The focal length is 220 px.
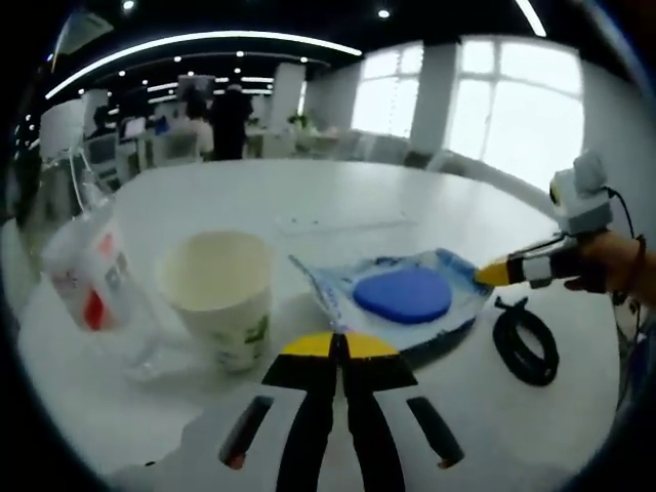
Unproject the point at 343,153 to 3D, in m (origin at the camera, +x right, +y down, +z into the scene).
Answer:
(0.084, -1.025, 2.428)

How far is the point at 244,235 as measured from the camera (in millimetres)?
130

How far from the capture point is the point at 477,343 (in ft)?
0.530

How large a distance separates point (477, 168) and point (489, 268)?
250.1 cm

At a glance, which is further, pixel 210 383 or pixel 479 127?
pixel 479 127

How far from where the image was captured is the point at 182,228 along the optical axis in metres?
0.270

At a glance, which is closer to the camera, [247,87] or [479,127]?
[479,127]

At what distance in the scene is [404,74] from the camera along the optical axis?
265.8cm

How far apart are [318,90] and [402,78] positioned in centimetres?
327.6

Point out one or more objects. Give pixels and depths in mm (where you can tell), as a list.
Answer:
- black coiled cable (526,340)
- plastic bottle (94,275)
- cream paper cup (218,295)
- white table (308,200): 425 mm
- clear packet (395,299)

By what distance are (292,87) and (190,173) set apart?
17.637ft

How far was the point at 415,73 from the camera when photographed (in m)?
2.463

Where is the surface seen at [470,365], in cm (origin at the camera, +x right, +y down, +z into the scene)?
(11.8, 11.0, 14.0)

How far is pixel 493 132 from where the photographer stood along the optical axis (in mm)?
1749

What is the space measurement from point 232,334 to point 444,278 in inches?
8.98

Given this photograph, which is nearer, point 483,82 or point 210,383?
point 210,383

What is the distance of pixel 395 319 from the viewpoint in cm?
15.8

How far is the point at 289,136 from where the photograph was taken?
8.965ft
